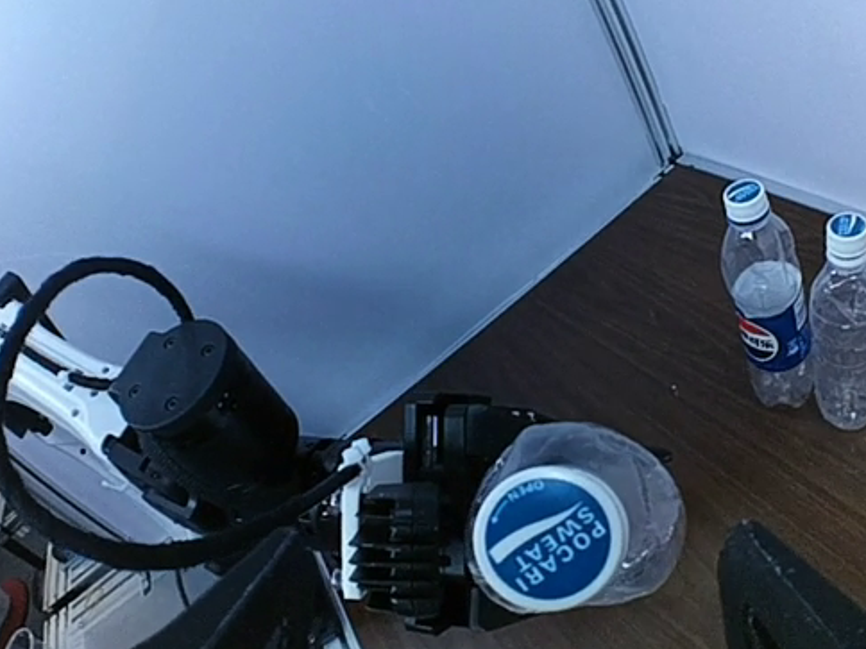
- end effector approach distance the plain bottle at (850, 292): 261mm
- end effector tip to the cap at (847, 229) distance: 346mm
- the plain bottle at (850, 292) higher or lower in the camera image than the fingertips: higher
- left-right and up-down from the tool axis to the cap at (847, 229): right 218mm, down 49mm
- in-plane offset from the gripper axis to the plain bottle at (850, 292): right 231mm, down 94mm
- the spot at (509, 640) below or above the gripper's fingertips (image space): below
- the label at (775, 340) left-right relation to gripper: right
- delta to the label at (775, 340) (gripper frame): right 208mm, down 163mm, forward 312mm
